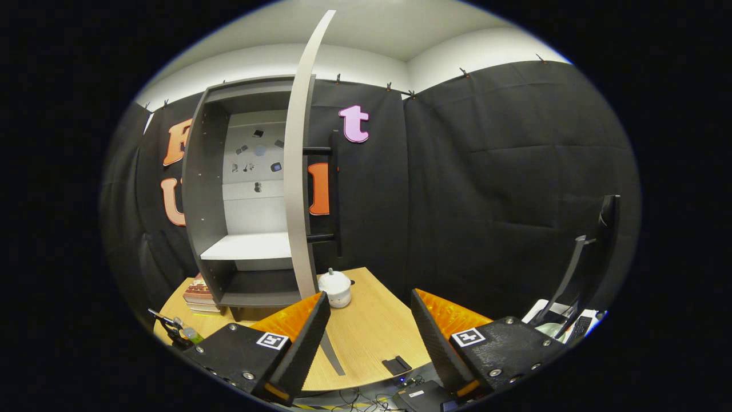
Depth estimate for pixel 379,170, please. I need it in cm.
approx. 97.2 cm

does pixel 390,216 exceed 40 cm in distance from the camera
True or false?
true

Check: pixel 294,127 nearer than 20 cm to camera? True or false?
true

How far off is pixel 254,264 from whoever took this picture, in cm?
approx. 63.8 cm

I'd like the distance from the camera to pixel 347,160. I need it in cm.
approx. 88.7 cm

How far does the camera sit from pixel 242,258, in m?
approx. 0.379 m

